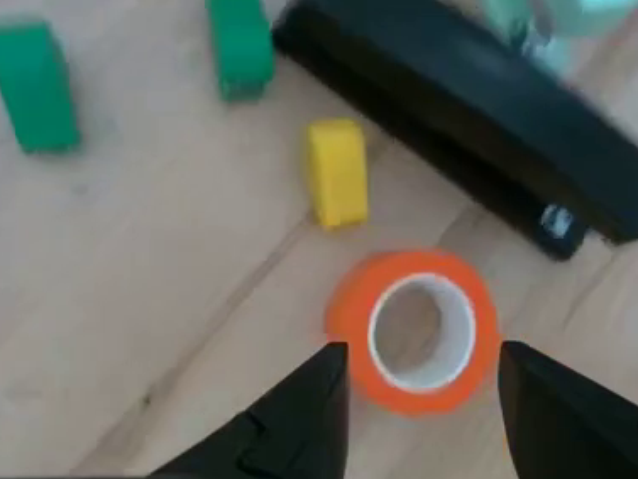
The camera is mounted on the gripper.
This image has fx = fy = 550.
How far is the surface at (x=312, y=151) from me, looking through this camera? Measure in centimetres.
19.7 cm.
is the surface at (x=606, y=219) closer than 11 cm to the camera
No.
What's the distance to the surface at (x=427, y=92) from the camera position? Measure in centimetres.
18.1 cm.
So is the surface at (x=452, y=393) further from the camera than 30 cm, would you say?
No.
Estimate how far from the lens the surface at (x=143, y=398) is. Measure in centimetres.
19.6 cm.
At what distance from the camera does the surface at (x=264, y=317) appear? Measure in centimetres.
20.7 cm.
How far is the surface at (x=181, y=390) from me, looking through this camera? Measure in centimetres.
19.9 cm.
